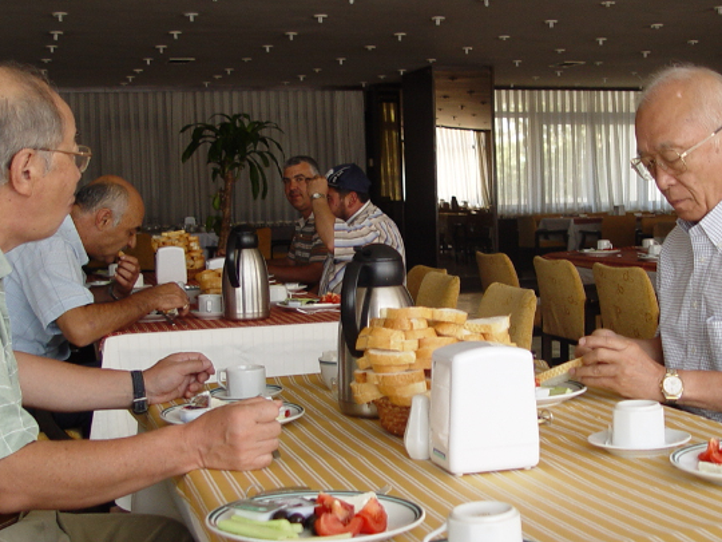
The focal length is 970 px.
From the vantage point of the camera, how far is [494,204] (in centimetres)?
1354

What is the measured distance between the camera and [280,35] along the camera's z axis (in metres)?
10.8

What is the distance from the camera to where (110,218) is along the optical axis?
13.3 ft

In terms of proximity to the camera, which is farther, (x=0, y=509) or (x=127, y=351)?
(x=127, y=351)

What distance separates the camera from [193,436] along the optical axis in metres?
1.55

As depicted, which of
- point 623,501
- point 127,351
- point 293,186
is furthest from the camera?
point 293,186

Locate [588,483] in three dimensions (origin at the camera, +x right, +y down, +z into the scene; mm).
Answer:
(328, 305, 1380)

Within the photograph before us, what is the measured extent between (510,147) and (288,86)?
3.96m

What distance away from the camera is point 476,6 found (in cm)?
927

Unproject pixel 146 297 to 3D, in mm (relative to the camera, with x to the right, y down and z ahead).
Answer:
(-791, 99, 3630)

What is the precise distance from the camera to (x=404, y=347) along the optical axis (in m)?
1.67

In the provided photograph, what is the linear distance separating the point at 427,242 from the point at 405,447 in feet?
40.1

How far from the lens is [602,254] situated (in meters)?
6.65

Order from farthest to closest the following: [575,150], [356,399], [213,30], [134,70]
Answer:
[575,150] → [134,70] → [213,30] → [356,399]

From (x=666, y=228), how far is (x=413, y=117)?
406cm

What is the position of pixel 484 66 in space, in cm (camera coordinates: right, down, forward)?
(170, -281, 1335)

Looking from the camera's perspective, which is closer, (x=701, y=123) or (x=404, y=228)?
(x=701, y=123)

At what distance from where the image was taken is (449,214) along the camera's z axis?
45.1 ft

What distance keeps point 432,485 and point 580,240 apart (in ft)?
45.0

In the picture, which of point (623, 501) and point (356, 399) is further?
point (356, 399)

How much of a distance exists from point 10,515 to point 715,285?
1.43 m

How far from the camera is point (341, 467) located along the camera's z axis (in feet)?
5.09

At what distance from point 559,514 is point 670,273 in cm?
113
